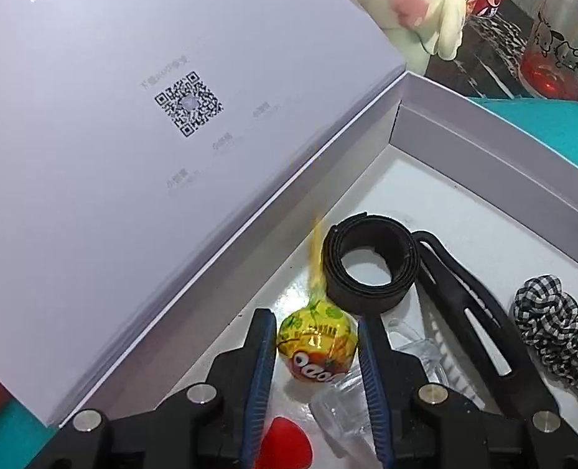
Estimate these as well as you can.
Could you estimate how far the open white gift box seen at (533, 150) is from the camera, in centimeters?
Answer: About 15.9 centimeters from the camera.
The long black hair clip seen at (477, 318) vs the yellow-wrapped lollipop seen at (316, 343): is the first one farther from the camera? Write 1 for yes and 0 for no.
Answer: 1
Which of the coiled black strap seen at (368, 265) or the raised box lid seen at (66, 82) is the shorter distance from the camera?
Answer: I'd say the raised box lid.
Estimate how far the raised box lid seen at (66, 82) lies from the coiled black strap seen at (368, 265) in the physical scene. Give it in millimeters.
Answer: Estimated: 152 millimeters.
